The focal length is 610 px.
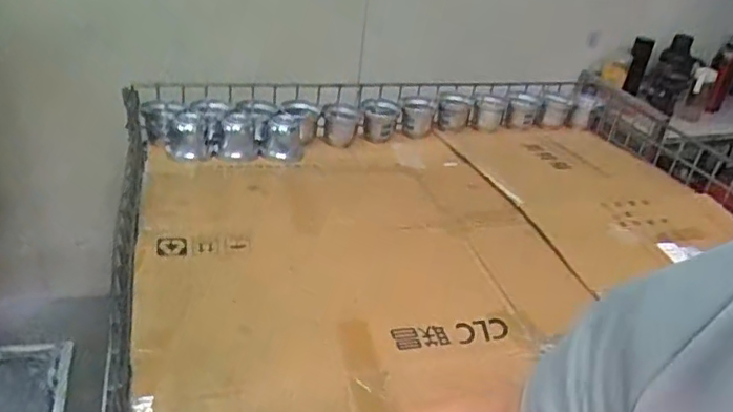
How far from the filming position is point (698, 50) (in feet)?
5.991

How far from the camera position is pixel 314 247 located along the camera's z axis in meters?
0.970

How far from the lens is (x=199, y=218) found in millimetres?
1006

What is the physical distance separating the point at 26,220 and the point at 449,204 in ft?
3.911

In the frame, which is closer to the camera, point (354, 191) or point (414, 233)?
point (414, 233)

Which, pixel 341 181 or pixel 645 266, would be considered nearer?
pixel 645 266

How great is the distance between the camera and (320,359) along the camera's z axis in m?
0.802

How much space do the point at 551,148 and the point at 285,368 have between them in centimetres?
86.7

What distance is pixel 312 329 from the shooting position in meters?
0.851

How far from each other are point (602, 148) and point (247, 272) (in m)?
0.928

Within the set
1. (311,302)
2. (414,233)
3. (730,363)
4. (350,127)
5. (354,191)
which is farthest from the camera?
(350,127)

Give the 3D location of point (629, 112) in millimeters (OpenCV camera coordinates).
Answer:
(648, -229, 1501)

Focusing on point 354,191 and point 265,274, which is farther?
point 354,191

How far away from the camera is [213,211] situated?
1.013 m

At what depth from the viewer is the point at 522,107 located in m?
1.434

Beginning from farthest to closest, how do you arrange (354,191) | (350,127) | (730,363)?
(350,127), (354,191), (730,363)

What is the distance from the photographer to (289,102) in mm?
1338

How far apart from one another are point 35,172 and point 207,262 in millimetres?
935

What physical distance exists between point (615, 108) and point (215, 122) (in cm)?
95.7

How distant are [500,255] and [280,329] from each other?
15.70 inches

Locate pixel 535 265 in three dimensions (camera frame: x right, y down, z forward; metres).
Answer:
(0.284, 0.100, 1.024)

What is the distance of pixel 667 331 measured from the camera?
23.2cm

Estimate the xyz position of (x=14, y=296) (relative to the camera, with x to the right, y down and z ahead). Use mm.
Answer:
(-996, 257, 1722)
